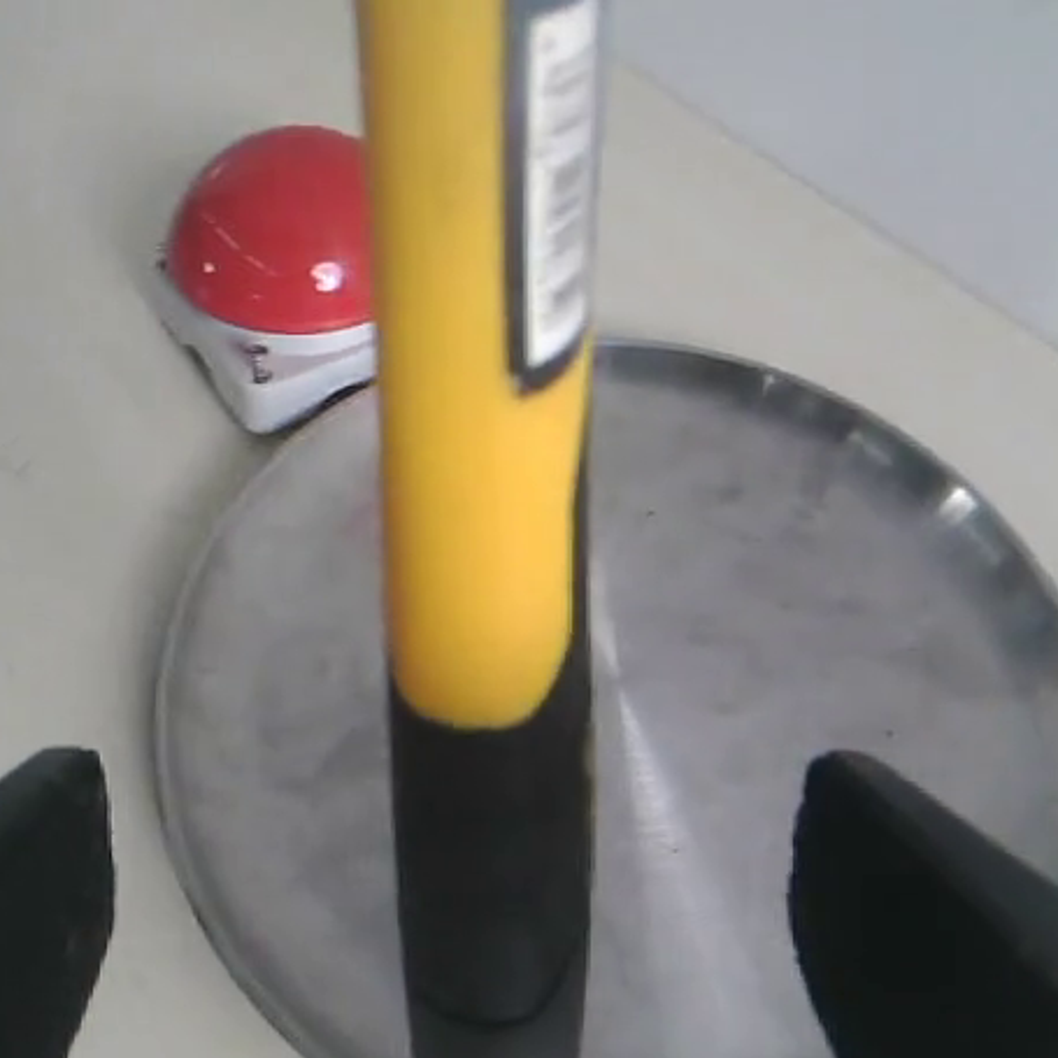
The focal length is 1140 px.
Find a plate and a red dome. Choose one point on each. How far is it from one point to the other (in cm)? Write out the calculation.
Plate: at (826, 631), depth ~ 36.6 cm
Red dome: at (280, 229), depth ~ 38.2 cm
Gap in the image plane ~ 22.0 cm
Depth gap = 38.2 - 36.6 = 1.6 cm
Total distance = sqrt(gap in the image plane**2 + depth gap**2) = sqrt(22.0**2 + 1.6**2) = 22.1 cm
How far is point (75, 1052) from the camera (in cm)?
28.0
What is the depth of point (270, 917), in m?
0.30
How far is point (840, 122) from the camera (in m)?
0.49
